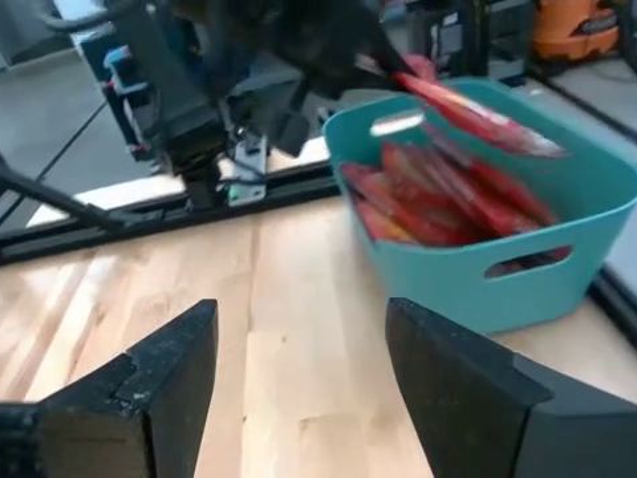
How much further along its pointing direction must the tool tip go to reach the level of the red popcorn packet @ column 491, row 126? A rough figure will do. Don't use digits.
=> Twenty-four centimetres.
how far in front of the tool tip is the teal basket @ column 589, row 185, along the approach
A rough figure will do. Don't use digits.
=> Twenty-three centimetres.
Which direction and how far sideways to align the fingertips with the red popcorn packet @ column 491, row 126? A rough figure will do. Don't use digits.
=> Right: sixteen centimetres.
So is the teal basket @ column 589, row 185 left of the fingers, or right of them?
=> Right.
